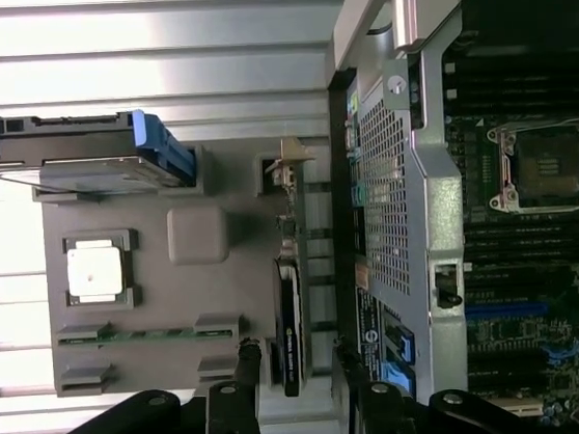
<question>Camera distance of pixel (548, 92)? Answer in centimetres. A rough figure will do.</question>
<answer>about 34 centimetres</answer>
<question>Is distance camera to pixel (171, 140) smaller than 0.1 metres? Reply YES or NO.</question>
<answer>NO</answer>
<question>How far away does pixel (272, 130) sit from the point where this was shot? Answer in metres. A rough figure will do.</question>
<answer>about 0.35 metres</answer>
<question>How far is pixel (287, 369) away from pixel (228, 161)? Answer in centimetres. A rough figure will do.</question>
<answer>about 17 centimetres</answer>
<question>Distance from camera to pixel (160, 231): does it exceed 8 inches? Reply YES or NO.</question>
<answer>YES</answer>
